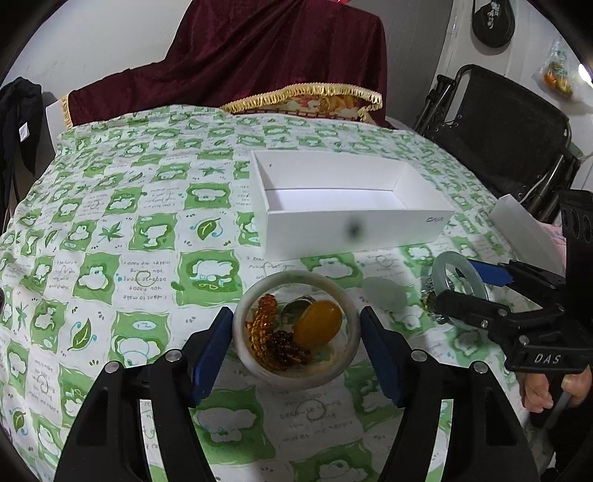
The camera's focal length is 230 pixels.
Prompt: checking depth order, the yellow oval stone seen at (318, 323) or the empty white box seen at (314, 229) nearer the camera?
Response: The yellow oval stone.

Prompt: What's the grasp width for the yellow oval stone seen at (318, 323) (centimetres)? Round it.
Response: 2 cm.

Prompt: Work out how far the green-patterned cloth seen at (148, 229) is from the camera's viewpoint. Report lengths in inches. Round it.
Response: 6 in.

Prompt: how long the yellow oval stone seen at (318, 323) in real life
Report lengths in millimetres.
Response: 30 mm.

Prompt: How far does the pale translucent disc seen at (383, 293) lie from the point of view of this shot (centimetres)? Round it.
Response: 16 cm.

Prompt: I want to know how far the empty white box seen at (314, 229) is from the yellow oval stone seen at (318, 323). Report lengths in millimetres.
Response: 65 mm.

